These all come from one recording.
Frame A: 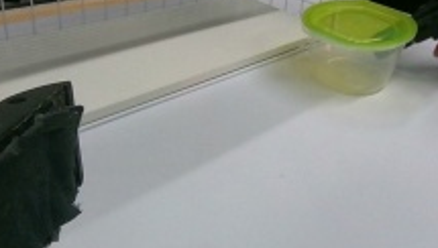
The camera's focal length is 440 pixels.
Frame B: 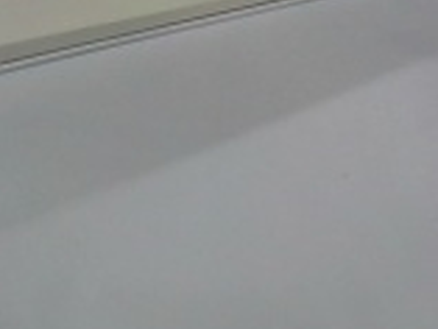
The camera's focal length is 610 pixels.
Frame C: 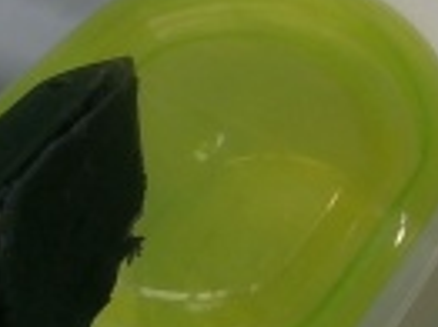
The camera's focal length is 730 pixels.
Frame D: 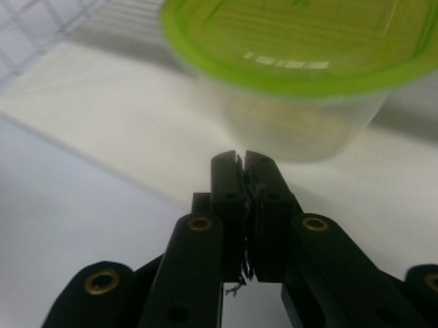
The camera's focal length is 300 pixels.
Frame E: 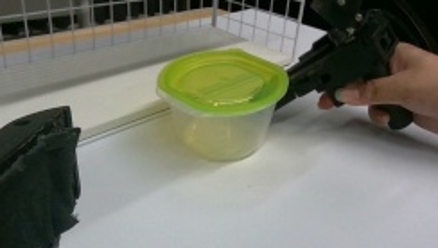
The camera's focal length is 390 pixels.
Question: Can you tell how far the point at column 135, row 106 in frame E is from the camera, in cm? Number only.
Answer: 37.1

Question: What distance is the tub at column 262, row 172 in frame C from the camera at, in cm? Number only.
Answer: 15.8

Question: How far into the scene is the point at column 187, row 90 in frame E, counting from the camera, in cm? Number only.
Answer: 33.6

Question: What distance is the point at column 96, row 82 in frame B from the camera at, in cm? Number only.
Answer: 28.0

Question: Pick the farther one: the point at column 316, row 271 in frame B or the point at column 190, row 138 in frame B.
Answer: point at column 190, row 138 in frame B

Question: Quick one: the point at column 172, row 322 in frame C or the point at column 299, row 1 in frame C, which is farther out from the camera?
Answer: point at column 299, row 1 in frame C

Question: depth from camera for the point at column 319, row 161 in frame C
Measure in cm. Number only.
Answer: 15.3

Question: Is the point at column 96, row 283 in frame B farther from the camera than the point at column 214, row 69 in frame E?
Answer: no

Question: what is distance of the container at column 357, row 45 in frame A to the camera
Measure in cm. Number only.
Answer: 37.5

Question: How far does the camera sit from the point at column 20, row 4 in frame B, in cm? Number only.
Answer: 28.9

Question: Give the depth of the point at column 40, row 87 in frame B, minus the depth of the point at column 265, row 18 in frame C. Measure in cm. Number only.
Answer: 9.8

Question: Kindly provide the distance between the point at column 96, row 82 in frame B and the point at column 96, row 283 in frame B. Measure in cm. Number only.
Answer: 11.6

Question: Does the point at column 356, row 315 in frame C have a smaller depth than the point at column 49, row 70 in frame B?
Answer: yes

